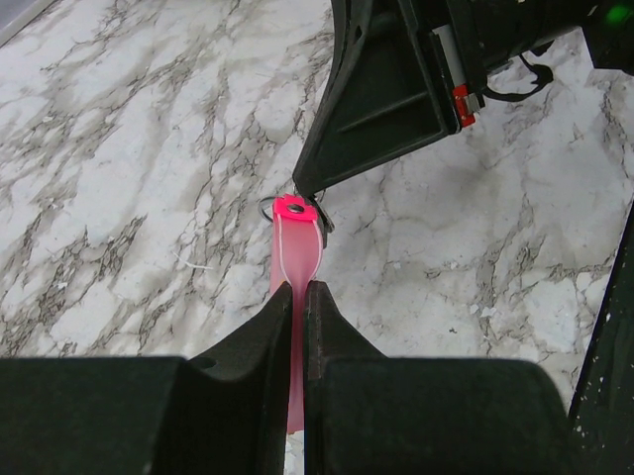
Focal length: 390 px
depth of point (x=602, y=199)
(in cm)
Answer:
33.1 centimeters
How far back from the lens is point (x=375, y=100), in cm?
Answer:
19.8 centimeters
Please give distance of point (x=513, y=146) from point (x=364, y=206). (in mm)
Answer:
153 millimeters
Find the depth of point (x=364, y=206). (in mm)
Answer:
345 millimeters
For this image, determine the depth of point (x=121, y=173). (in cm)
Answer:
38.1 centimeters
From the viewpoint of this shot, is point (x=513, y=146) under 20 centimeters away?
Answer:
Nope
